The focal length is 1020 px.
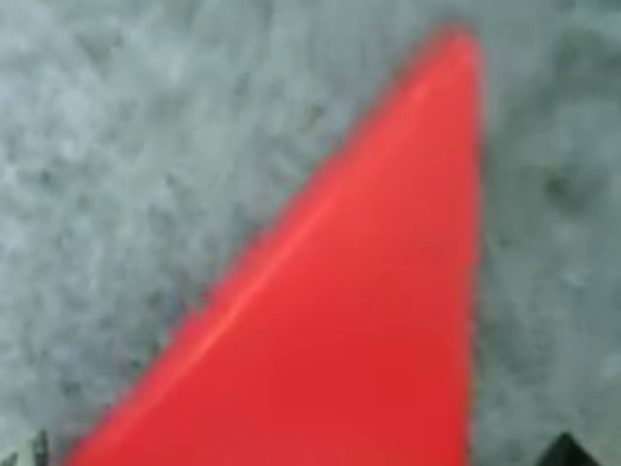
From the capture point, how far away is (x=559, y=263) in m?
0.108

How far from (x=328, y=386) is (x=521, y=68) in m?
0.035

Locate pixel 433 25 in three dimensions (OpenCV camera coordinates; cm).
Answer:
(1.1, -1.9, 9.8)

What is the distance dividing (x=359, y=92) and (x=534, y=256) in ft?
0.082

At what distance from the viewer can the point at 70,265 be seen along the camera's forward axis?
0.099m

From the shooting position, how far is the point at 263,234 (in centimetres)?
10.1

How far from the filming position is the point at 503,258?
0.107m

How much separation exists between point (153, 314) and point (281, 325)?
13mm

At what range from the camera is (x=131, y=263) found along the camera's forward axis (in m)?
0.100

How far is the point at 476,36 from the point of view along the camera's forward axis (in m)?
0.099

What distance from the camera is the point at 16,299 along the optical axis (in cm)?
9.9

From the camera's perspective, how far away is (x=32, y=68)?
93 mm

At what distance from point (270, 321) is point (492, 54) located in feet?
0.104

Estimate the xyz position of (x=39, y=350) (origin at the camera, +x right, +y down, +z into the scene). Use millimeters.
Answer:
(-27, 12, 101)

